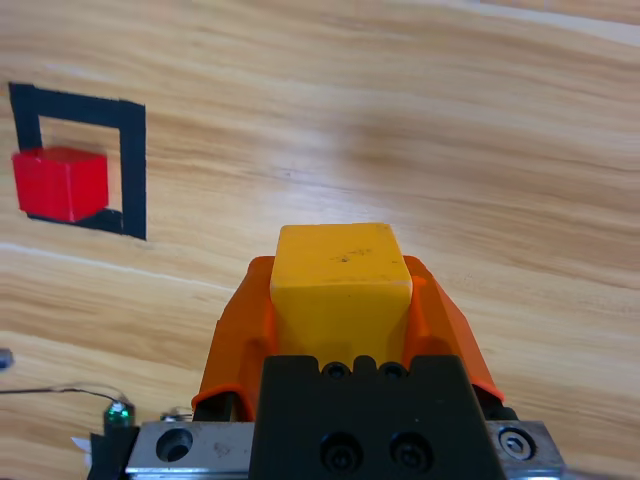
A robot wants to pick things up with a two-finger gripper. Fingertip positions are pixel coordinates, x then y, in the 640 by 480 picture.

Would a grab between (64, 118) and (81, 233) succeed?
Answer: Yes

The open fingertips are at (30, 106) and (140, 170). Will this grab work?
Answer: No

